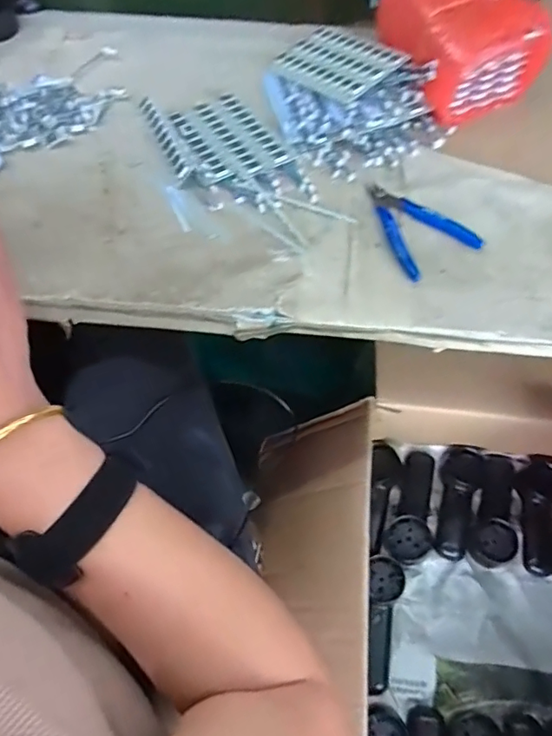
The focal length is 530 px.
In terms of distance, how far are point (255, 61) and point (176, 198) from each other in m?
0.23

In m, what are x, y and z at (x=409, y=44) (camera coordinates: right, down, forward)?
(0.140, -0.337, 0.558)

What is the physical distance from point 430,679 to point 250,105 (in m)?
0.68

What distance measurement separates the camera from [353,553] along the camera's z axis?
21.55 inches

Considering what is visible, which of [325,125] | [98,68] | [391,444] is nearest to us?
[325,125]

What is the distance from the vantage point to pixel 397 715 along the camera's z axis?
574mm

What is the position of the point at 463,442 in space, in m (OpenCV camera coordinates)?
(0.260, 0.103, 0.720)

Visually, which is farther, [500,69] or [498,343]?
[500,69]

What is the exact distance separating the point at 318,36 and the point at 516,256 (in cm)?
36.1

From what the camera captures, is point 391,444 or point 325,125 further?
point 391,444

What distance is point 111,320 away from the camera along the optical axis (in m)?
0.48

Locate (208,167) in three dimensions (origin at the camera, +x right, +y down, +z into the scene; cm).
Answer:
(-6.6, -19.8, 53.2)

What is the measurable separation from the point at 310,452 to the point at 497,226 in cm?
34.5

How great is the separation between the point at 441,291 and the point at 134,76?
16.87 inches

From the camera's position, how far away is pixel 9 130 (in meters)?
0.56

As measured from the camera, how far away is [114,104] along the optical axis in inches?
23.57

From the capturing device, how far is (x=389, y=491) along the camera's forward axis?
0.72m

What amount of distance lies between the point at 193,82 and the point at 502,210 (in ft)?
1.20

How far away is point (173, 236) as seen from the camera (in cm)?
49.8

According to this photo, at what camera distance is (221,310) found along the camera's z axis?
457 mm

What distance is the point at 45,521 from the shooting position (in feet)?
0.80

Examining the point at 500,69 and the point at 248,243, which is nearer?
the point at 248,243

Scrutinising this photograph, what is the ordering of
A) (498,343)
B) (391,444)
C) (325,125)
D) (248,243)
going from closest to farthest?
(498,343), (248,243), (325,125), (391,444)
